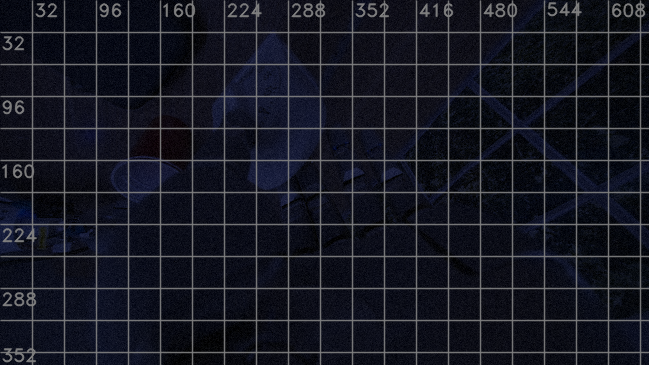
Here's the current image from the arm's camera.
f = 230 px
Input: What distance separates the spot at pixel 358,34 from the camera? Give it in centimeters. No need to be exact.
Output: Around 37 centimetres.
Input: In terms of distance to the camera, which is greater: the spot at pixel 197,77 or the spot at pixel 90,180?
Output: The spot at pixel 90,180, I'd say.
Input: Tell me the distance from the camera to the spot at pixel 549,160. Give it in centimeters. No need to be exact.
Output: Roughly 36 centimetres from the viewpoint.
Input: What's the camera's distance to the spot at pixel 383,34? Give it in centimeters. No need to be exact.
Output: Roughly 38 centimetres.
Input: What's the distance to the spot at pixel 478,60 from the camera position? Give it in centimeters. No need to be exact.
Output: I'd estimate 44 centimetres.
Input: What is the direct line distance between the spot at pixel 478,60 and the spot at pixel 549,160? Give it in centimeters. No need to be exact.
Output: That's roughly 22 centimetres.
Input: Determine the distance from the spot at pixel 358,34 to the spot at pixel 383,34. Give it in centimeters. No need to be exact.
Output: About 4 centimetres.
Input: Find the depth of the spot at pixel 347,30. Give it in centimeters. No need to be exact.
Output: Looks like 36 centimetres.
